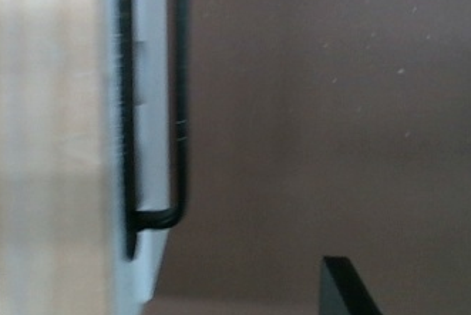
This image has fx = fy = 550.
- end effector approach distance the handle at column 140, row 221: 13 cm
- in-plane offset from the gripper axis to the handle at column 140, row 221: 2 cm to the left, then 3 cm down
